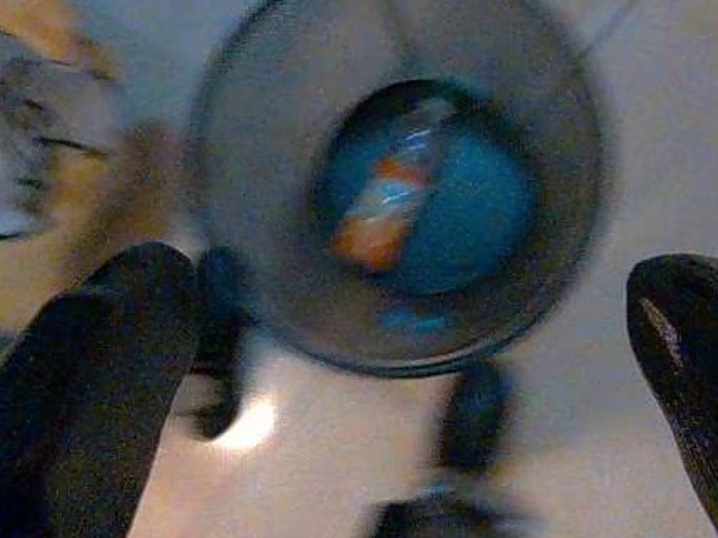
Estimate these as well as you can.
(1) Along the viewing direction, how far away is the bottle near (x=388, y=189)? In cm, please. Answer in JSON.
Solution: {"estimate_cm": 60.7}
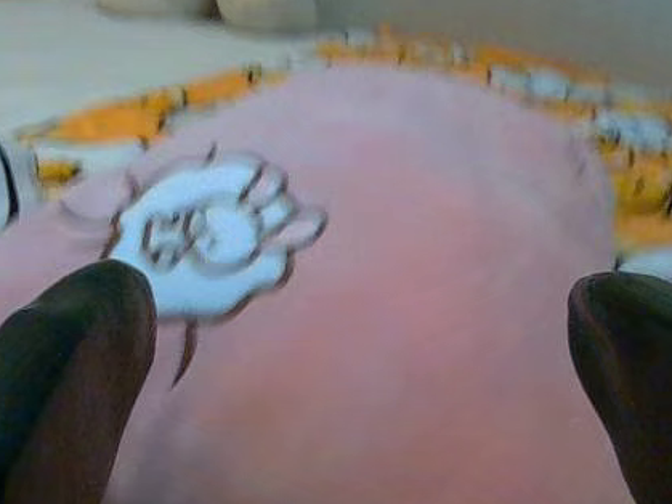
(2) Along the viewing direction, how far away is the spot at pixel (x=631, y=358)? In cm, please. Answer in JSON.
Solution: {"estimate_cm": 9.0}
